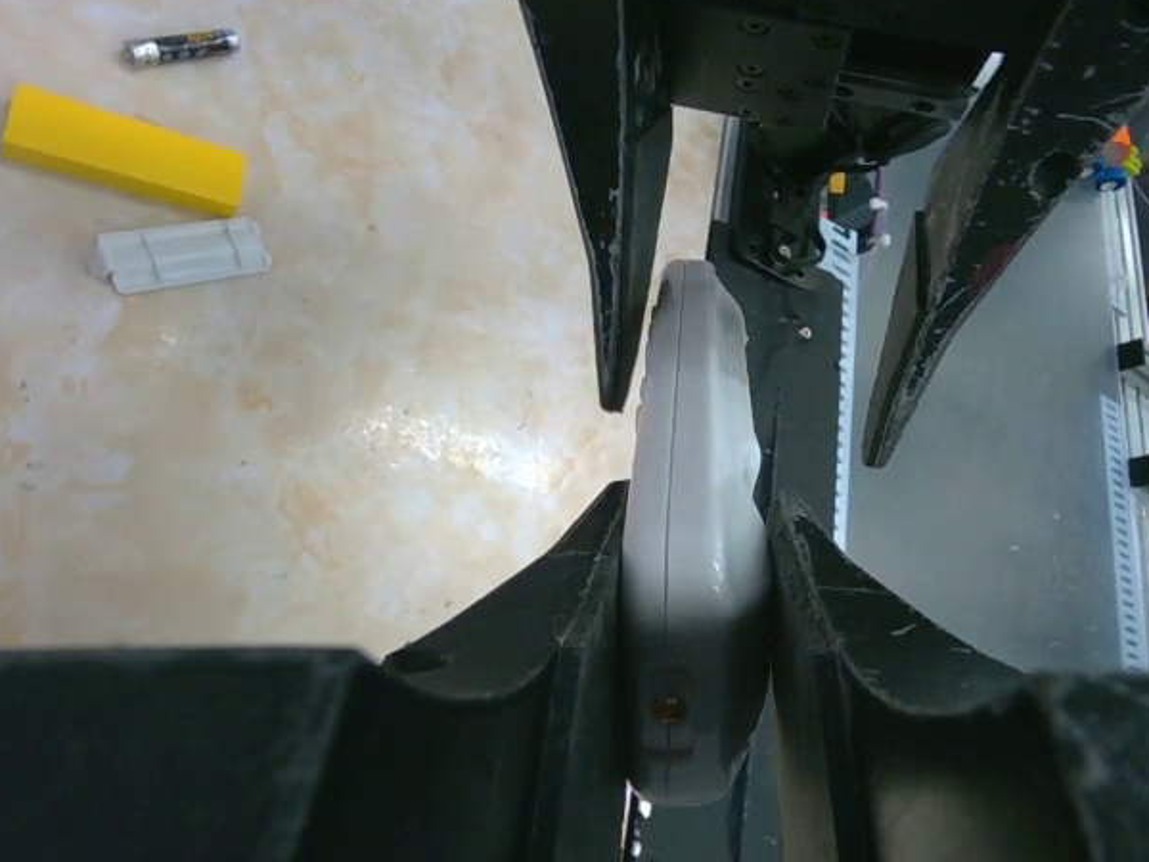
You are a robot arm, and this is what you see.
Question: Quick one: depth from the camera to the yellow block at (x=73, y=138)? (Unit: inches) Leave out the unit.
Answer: 11.8

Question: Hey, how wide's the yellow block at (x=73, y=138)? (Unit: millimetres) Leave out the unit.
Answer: 28

